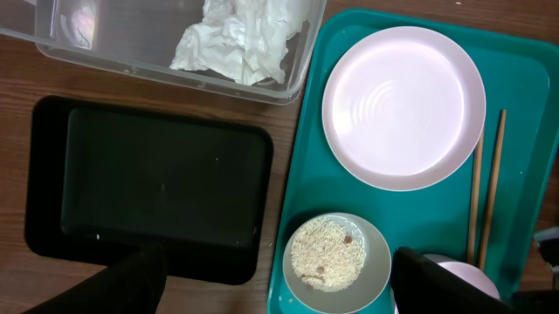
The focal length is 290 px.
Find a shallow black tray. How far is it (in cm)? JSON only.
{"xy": [158, 184], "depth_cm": 35.3}
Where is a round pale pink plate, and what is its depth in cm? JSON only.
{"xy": [403, 107], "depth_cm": 33.5}
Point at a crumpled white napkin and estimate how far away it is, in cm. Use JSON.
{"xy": [240, 39], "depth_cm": 28.3}
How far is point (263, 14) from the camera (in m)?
0.284
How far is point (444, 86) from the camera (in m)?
0.329
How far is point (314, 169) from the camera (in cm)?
34.9
